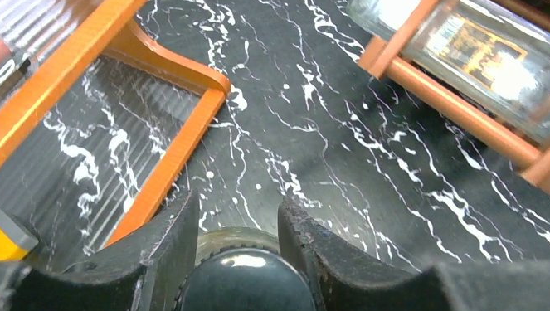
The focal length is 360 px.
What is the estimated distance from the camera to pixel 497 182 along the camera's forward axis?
0.385m

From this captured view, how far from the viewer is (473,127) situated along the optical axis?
21.7 cm

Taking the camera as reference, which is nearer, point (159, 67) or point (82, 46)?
point (82, 46)

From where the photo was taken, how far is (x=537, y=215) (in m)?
0.373

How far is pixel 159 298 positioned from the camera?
8.0 cm

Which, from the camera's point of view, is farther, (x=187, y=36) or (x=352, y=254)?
(x=187, y=36)

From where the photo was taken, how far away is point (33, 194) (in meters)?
0.313

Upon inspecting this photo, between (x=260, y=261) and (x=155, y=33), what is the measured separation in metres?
0.414

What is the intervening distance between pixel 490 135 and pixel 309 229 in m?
0.161

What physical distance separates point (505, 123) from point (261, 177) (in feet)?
0.663

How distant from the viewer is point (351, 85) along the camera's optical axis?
42.0cm

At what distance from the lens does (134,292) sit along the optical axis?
6.3cm

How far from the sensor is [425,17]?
21.7cm

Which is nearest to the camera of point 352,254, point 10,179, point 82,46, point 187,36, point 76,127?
point 352,254

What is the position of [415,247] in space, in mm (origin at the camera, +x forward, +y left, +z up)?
(342, -129, -85)

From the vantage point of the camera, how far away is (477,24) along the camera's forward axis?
0.238m

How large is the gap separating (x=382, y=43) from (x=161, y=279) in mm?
194

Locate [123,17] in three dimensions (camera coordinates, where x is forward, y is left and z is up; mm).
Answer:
(222, 98, 89)

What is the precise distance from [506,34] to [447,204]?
7.15 inches

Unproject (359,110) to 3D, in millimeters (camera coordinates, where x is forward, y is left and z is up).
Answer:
(405, -92, 49)

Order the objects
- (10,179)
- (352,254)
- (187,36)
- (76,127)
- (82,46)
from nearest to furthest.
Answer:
1. (352,254)
2. (82,46)
3. (10,179)
4. (76,127)
5. (187,36)

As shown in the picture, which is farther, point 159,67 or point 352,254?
point 159,67
